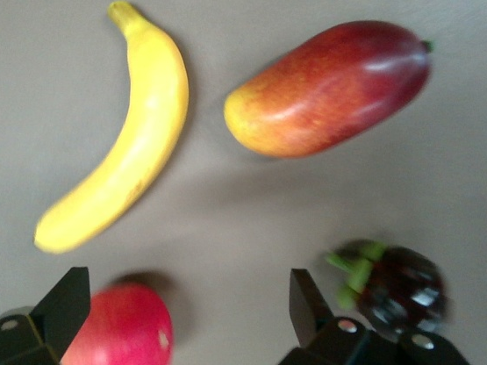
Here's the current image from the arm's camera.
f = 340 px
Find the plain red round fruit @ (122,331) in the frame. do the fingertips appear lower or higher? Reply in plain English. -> In the frame, the fingertips appear higher than the plain red round fruit @ (122,331).
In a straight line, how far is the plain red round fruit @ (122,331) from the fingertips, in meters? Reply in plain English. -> Straight-line range from the fingertips to the plain red round fruit @ (122,331): 0.091m.
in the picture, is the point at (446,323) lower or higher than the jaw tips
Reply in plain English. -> The point at (446,323) is lower in the picture.
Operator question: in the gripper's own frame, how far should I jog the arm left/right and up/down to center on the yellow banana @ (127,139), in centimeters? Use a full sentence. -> In the tool frame, pointing the fingers straight at the yellow banana @ (127,139) calls for a shift of 4.4cm to the left and 6.9cm up.
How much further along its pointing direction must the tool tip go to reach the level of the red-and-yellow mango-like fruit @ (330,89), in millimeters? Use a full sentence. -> Projected onto the approach axis, the distance from the fingertips to the red-and-yellow mango-like fruit @ (330,89) comes to 26mm.
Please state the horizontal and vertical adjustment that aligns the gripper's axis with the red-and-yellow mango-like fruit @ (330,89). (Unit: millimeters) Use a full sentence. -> The sideways and vertical offset from the gripper's axis to the red-and-yellow mango-like fruit @ (330,89) is 74mm to the right and 97mm up.
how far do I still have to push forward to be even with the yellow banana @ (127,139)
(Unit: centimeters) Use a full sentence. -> The forward offset of the yellow banana @ (127,139) from the gripper's fingertips along the tool axis is 6.2cm.
